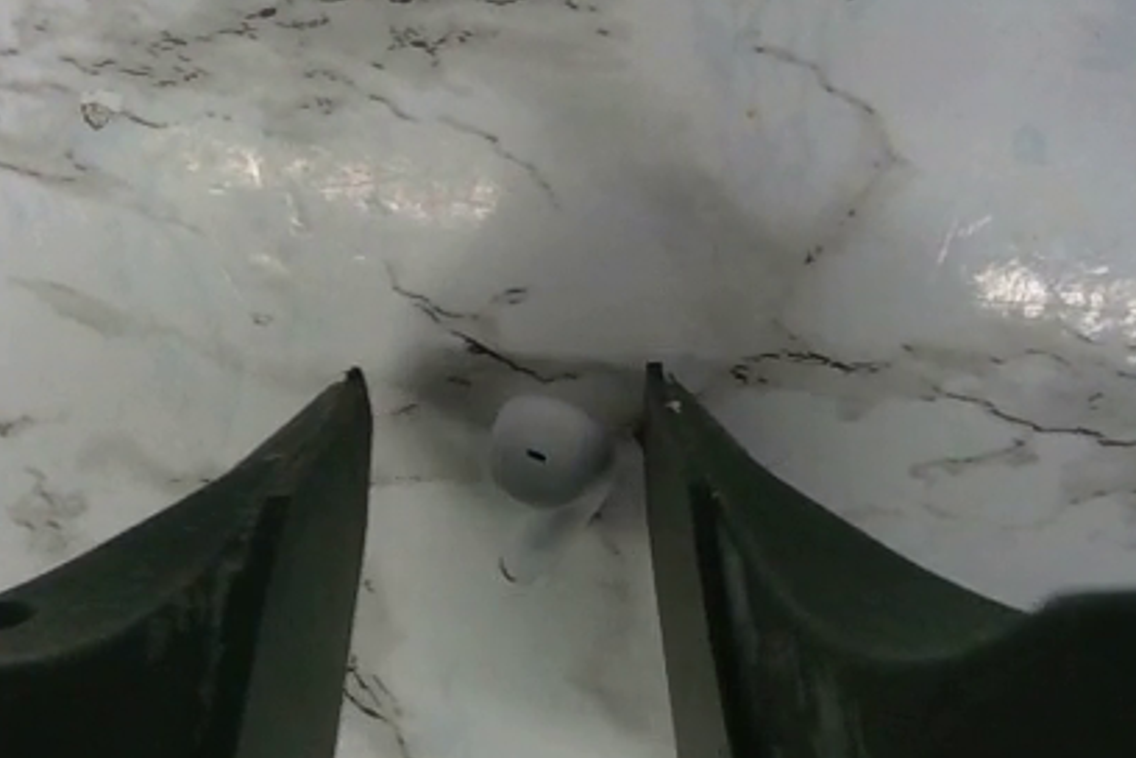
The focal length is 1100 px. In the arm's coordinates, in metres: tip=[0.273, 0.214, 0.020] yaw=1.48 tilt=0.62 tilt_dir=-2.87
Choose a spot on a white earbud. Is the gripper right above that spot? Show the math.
White earbud: pixel (549, 452)
Spot straight below the gripper: (520, 387)
Gap right in the image ≈ 0.006 m
Gap up in the image ≈ -0.008 m
Image right, in the arm's axes = (cos(yaw), sin(yaw)) = (cos(1.48), sin(1.48)) = (0.091, 0.996)
Image up, in the arm's axes = (-sin(yaw), cos(yaw)) = (-0.996, 0.091)
Move = gap right * image right + gap up * image up = 0.006 * (0.091, 0.996) + (-0.008) * (-0.996, 0.091) = (0.009, 0.005) m
New position = tip + move = (0.273, 0.214) + (0.009, 0.005) = (0.282, 0.219) m
Length of the move = sqrt(0.009^2 + 0.005^2) = 0.010 m
Lined up (within 0.02 m)? 0.010 < 0.02, so yes
